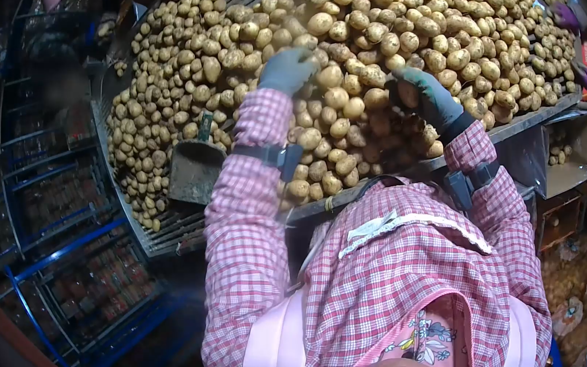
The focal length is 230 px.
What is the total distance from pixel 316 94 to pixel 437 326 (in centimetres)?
52.8

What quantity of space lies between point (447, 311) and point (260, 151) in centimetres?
33.5

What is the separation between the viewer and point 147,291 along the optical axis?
3.069m

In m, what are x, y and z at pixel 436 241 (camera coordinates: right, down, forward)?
(0.130, 0.052, 0.168)

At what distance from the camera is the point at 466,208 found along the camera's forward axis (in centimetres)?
29.8

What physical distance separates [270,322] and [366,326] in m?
0.096

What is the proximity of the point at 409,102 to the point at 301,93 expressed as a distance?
24.1cm

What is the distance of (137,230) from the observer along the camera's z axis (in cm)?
99.4

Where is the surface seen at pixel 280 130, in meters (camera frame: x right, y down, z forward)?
(-0.021, -0.086, 0.357)

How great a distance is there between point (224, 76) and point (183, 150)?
0.255m

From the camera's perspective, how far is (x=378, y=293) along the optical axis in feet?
0.526

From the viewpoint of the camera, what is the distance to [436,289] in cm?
13.6

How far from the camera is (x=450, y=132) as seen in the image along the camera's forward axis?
32.1 cm

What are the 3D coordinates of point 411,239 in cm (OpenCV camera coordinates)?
(10.6, 5.0, 17.9)

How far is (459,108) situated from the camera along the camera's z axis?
28.8 cm

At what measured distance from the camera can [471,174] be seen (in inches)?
11.17

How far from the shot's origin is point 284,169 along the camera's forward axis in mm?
403
